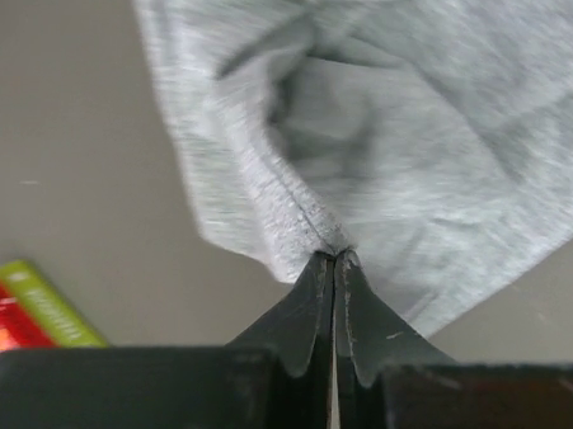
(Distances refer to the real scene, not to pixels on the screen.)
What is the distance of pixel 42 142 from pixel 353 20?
0.709 feet

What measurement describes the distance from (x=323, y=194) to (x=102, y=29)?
0.502ft

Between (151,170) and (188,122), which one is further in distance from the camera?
(151,170)

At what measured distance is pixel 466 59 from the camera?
17.3cm

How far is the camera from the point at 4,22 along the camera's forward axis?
29.5cm

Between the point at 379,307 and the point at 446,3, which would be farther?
the point at 446,3

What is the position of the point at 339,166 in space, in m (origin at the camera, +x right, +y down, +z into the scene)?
(0.022, -0.019, 0.199)

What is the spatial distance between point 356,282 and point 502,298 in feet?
0.385

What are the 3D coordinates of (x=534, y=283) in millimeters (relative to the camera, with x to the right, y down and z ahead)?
(101, 28, 194)

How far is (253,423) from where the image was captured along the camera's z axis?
0.034 meters

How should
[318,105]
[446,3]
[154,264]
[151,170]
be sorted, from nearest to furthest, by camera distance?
[446,3], [318,105], [151,170], [154,264]

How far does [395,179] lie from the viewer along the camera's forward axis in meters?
0.192

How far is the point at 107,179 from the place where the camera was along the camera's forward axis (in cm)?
29.6

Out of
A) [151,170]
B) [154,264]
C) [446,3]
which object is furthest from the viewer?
[154,264]

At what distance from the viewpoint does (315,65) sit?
0.642 feet

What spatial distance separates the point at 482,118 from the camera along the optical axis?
17.7 cm

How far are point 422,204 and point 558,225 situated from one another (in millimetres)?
52

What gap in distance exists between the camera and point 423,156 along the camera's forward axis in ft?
0.612

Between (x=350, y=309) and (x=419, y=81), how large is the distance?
4.54 inches

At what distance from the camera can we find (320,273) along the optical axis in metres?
0.121

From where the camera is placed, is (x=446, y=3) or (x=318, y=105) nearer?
(x=446, y=3)

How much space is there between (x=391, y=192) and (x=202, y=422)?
0.556ft

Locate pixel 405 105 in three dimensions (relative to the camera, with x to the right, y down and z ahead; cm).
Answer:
(4.6, -4.1, 18.5)
